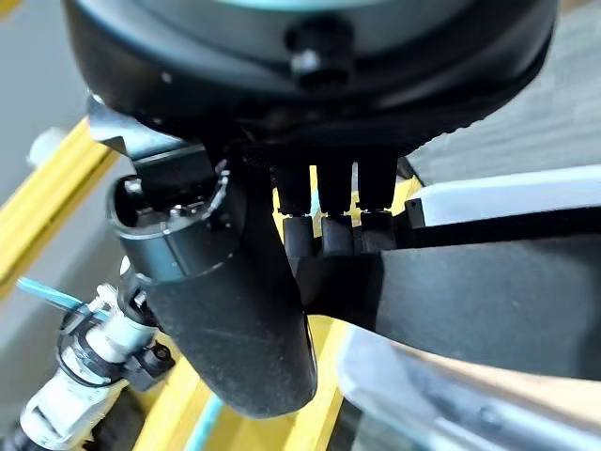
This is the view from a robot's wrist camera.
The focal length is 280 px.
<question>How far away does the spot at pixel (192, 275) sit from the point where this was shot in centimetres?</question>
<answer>About 6.3 cm</answer>
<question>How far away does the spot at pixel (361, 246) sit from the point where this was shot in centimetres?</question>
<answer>About 11.9 cm</answer>
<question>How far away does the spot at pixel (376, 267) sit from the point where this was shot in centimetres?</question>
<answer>About 9.3 cm</answer>
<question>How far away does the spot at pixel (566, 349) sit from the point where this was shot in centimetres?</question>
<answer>About 5.8 cm</answer>
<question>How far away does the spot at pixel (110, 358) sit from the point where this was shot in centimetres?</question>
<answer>About 27.0 cm</answer>
